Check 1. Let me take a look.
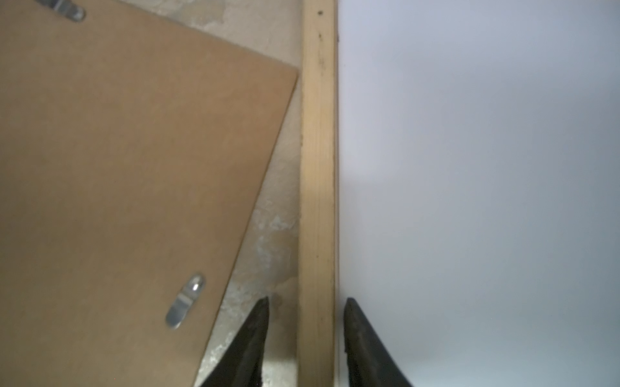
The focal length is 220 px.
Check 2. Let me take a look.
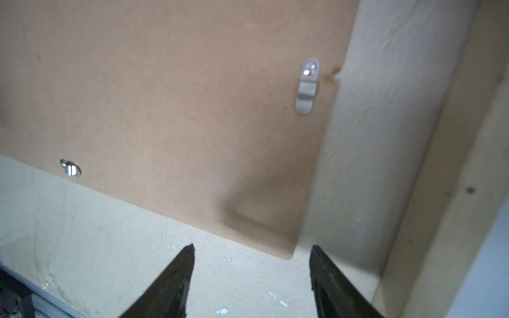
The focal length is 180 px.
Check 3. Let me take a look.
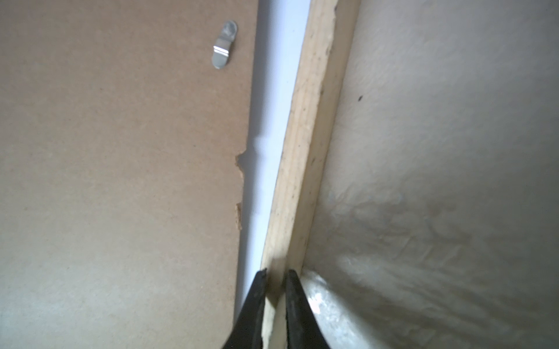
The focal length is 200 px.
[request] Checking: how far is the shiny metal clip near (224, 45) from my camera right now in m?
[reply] About 0.102 m.
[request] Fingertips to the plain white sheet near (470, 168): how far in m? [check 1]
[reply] About 0.109 m.
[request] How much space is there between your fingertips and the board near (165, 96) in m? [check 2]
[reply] About 0.099 m.
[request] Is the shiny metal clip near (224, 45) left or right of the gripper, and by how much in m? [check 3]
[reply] Left 0.025 m.
